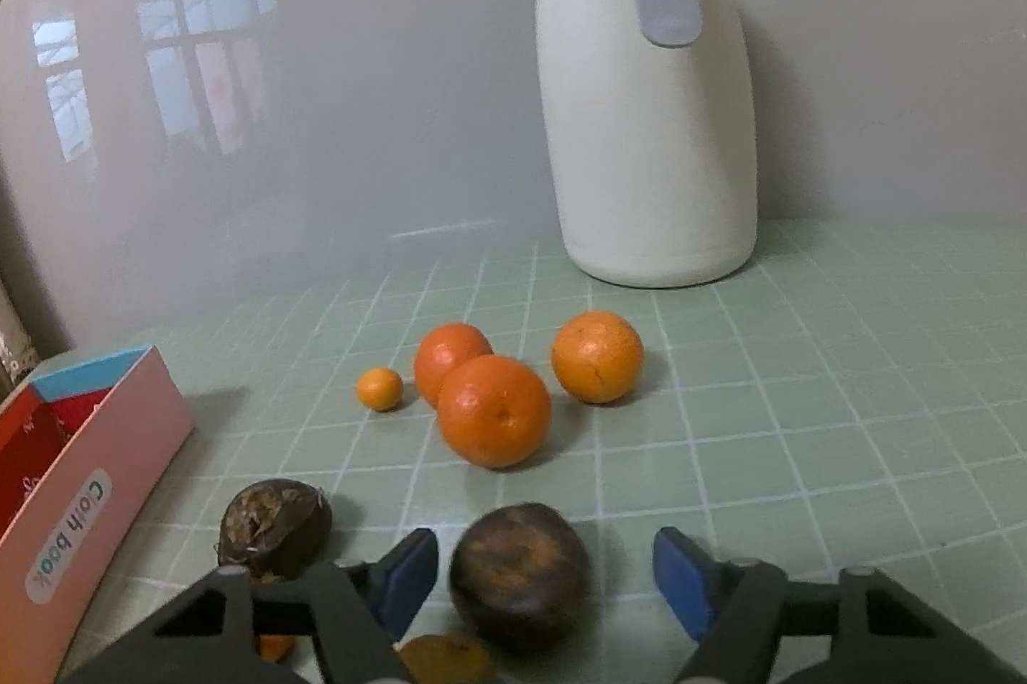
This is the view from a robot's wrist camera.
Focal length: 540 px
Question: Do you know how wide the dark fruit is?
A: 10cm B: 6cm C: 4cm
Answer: C

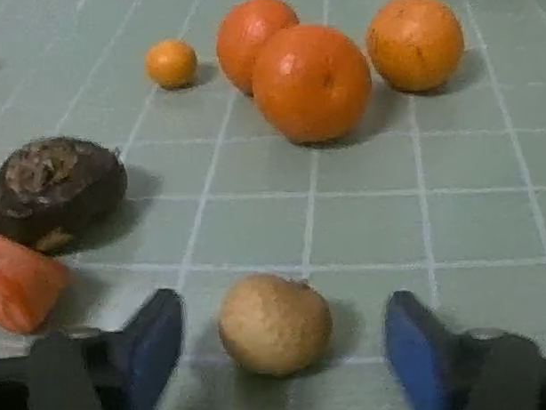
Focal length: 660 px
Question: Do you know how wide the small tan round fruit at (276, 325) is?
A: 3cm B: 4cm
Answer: A

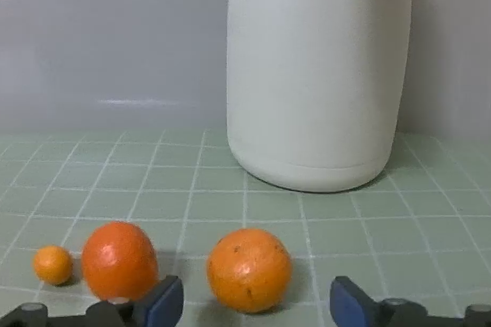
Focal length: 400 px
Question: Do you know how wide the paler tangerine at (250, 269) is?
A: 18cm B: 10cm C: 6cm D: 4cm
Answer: D

